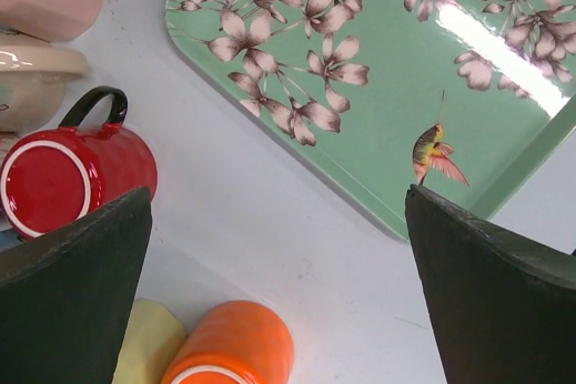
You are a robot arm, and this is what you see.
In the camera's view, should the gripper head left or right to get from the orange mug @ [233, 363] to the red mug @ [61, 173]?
Left.

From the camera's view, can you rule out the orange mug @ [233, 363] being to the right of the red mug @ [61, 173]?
No.

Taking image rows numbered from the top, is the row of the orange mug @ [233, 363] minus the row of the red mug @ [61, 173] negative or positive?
Positive.

